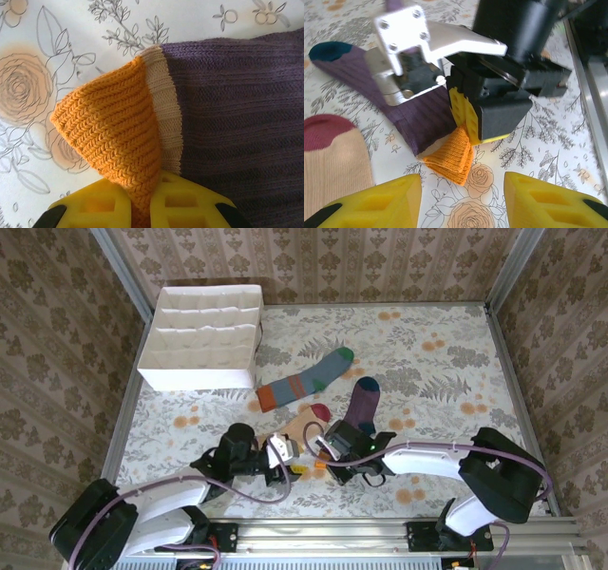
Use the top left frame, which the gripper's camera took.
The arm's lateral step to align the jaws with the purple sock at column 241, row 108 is 4 centimeters right.
